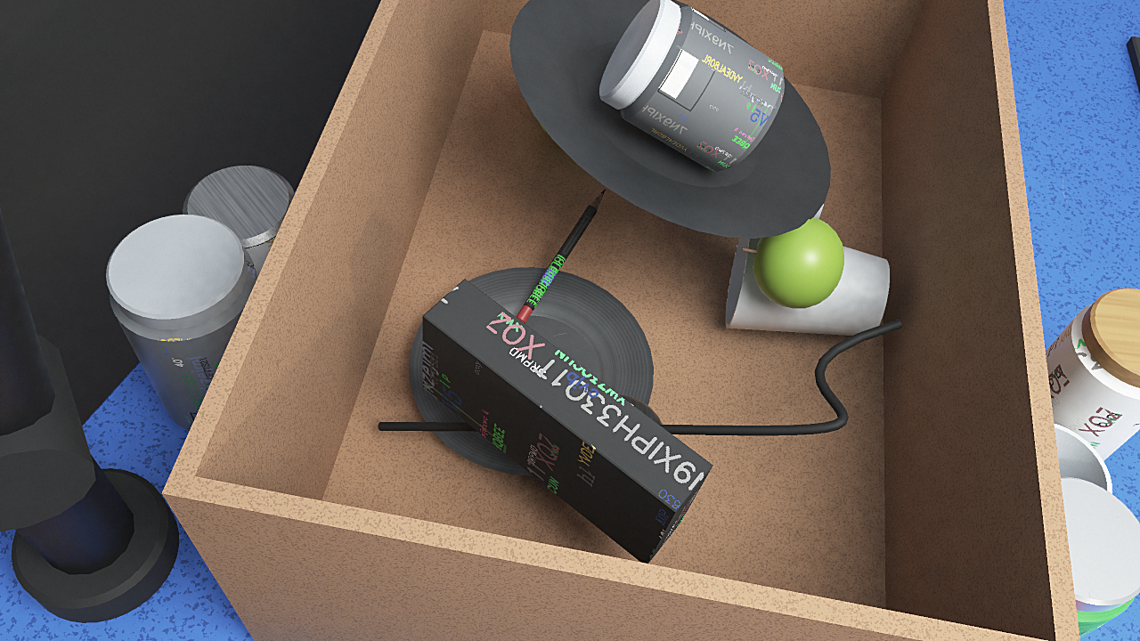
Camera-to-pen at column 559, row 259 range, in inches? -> roughly 30.1 inches
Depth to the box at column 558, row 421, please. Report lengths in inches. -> roughly 21.3 inches
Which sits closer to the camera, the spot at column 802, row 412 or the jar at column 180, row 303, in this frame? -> the jar at column 180, row 303
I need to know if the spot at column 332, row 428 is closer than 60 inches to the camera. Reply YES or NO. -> YES
